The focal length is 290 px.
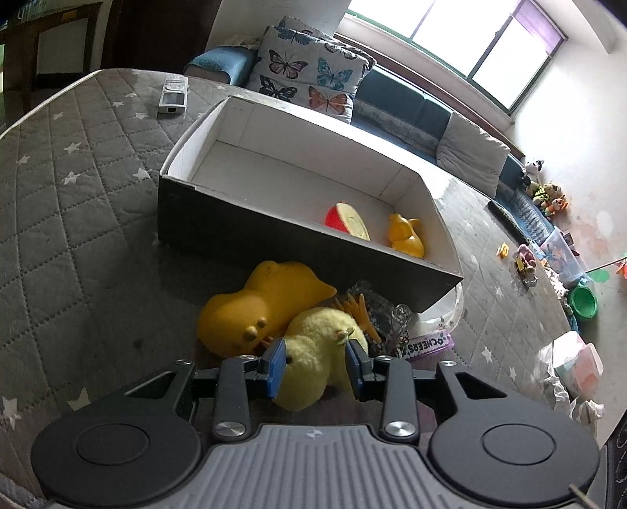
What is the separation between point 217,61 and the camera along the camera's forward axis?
0.93m

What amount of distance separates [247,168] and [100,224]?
0.18 meters

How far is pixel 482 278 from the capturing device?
1.361ft

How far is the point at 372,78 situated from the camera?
4.995 feet

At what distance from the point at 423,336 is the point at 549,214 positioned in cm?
241.2

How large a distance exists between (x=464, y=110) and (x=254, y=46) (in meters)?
1.76

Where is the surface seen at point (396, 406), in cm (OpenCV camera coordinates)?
(2.2, 3.5, 7.1)

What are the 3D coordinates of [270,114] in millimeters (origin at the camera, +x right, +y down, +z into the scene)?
(-53, -192, 307)

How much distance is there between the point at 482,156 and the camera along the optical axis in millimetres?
1761

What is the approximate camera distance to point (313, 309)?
195 mm

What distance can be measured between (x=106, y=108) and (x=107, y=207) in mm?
248

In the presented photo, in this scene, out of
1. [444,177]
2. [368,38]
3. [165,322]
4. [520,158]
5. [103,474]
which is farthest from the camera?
[520,158]

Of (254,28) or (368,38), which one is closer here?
(254,28)

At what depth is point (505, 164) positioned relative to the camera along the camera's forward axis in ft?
6.27

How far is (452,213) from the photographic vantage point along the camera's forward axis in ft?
1.68

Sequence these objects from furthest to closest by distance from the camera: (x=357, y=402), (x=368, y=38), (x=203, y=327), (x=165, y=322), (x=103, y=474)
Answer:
(x=368, y=38)
(x=357, y=402)
(x=165, y=322)
(x=203, y=327)
(x=103, y=474)

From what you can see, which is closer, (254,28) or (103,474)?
(103,474)

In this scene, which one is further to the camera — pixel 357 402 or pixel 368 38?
pixel 368 38

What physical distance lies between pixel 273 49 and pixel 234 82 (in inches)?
14.69

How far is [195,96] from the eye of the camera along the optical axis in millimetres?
412

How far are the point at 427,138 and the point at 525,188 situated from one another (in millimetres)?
1045

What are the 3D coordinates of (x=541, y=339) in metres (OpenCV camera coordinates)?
(0.407, 0.115, 0.401)

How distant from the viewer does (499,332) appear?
352 mm
